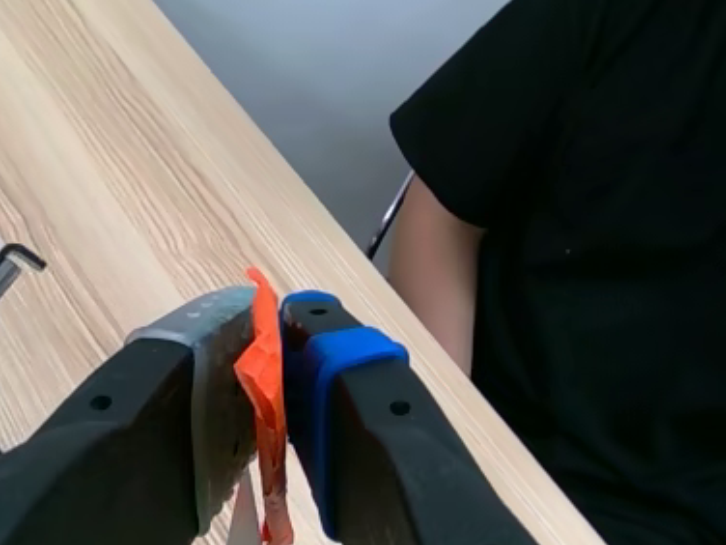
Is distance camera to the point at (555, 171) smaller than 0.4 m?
No.
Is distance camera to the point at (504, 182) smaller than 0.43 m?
No.
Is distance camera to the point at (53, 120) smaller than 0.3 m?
No.
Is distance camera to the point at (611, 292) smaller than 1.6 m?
Yes.
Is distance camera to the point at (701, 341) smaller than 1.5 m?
Yes.
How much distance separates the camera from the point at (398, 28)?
34.7 in.
